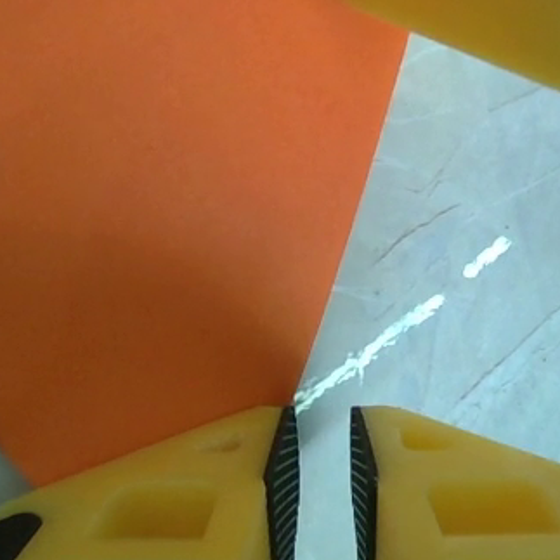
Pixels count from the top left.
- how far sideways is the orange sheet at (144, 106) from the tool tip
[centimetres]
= left 1.8
